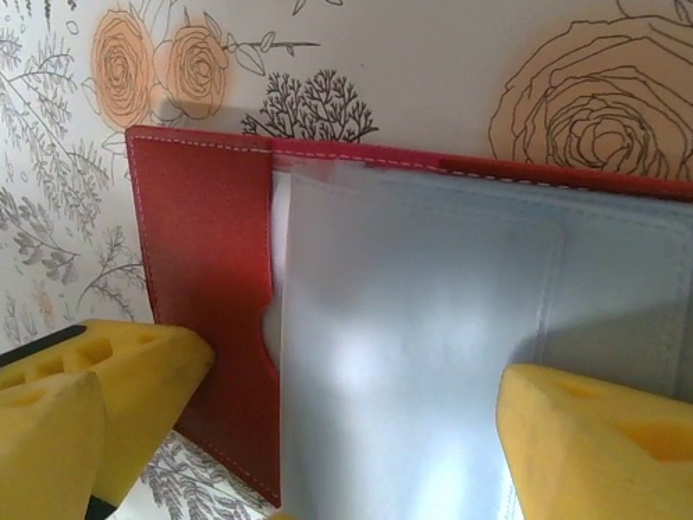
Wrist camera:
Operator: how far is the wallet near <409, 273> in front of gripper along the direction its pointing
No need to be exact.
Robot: 2cm along the approach axis.
